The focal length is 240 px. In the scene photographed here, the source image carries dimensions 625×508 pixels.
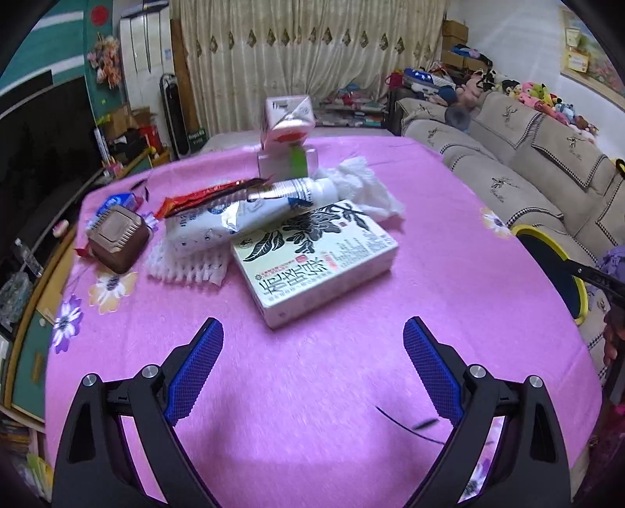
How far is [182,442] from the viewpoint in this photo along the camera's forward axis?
0.353 ft

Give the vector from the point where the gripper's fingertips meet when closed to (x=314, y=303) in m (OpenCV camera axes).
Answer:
(0.003, -0.001, 0.046)

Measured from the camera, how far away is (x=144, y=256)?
0.719 feet

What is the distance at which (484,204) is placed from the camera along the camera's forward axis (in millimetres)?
295

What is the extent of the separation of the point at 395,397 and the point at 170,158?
2.534 metres

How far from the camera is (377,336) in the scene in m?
0.170

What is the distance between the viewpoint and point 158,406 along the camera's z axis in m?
0.051

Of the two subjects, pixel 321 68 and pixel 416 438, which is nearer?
pixel 416 438

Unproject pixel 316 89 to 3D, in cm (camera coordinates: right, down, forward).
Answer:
(7.1, -190.2, 222.9)

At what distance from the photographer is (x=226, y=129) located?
2.384 metres

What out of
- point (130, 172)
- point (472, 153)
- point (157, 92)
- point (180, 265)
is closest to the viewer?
point (180, 265)

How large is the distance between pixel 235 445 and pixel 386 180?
343mm

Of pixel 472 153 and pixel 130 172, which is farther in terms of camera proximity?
pixel 130 172

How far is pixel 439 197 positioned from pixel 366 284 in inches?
7.75

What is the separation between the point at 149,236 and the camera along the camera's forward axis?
0.237m

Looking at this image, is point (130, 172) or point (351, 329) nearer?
point (351, 329)

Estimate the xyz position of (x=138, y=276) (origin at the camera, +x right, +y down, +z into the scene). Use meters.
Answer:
(-0.178, 0.019, 0.201)

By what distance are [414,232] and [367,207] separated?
6.3 cm

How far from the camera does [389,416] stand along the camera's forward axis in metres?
0.128

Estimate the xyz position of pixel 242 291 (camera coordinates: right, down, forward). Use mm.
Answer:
(-57, 28, 195)

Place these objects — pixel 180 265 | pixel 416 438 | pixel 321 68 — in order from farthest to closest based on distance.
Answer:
pixel 321 68
pixel 180 265
pixel 416 438

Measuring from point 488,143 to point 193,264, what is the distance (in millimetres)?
2136

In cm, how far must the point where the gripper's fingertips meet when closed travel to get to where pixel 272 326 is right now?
5.1

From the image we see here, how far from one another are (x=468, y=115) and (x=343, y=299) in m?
2.326

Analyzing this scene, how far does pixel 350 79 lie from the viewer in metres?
2.126

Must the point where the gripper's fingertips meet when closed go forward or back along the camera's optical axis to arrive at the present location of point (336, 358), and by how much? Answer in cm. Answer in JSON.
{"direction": "forward", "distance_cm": 2.7}

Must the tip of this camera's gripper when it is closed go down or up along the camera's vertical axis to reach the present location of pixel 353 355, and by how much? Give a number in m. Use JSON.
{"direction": "down", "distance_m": 0.035}
